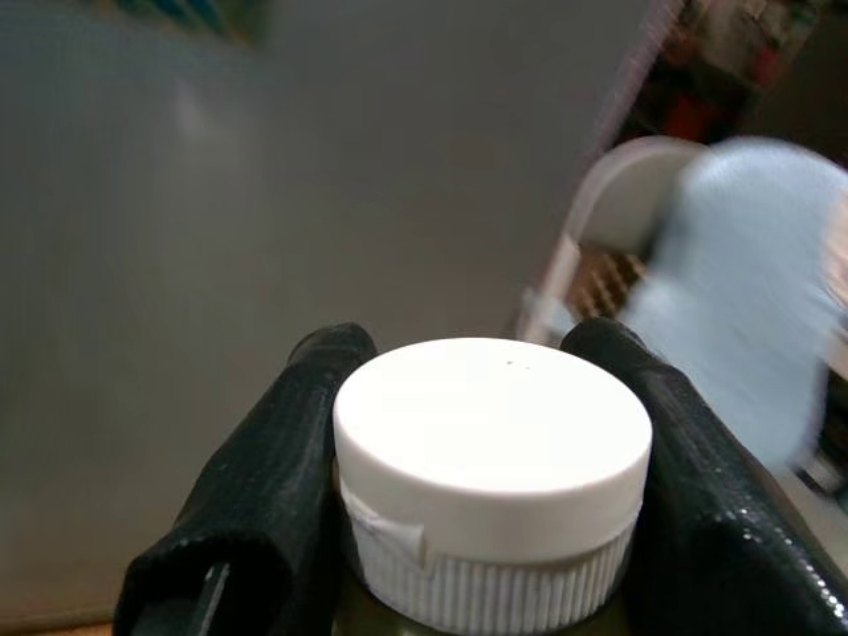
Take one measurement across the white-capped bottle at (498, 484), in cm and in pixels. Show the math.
Physical size ≈ 3.4 cm
Opposite edges: (342, 496), (646, 474)
Apparent size = √((646 − 342)² + (496 − 474)²) = 305 px
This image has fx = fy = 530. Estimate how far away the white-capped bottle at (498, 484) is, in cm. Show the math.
Distance = focal length × physical size / apparent size = 530 × 3.4 / 305 = 5.9 cm
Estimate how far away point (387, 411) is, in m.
0.063
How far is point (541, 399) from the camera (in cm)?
6.5
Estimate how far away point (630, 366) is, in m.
0.078
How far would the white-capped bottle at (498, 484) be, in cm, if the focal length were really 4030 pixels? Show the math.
Distance = focal length × physical size / apparent size = 4030 × 3.4 / 305 = 44.9 cm
